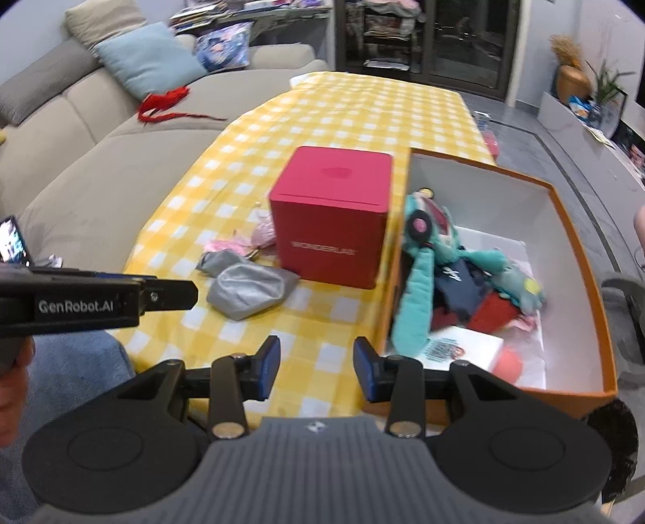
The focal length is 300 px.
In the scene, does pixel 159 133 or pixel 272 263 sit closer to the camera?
pixel 272 263

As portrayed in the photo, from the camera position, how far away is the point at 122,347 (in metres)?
0.27

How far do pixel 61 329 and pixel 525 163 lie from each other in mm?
1888

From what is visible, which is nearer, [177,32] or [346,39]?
[177,32]

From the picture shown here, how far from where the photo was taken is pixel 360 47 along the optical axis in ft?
7.08

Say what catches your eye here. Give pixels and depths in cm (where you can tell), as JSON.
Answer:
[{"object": "teal plush toy", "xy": [423, 278], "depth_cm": 27.7}, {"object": "orange open cardboard box", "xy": [585, 258]}]

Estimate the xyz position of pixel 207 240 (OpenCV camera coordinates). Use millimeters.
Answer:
(-156, -46, 409)

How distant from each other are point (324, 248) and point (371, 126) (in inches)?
18.14

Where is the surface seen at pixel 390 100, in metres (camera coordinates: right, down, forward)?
(0.210, -0.495, 0.757)

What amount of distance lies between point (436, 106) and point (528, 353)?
0.77m

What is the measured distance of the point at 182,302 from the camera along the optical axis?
6.01 inches

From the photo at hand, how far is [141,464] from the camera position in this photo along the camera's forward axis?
0.04 meters

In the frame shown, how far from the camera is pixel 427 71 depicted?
2159mm

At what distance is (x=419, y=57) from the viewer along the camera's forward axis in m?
2.08

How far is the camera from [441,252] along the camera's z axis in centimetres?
30.3

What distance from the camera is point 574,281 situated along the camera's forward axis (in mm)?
233

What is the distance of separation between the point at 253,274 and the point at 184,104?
2.796 ft

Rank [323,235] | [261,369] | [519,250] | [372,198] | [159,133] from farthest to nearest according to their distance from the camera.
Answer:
[159,133]
[519,250]
[323,235]
[372,198]
[261,369]
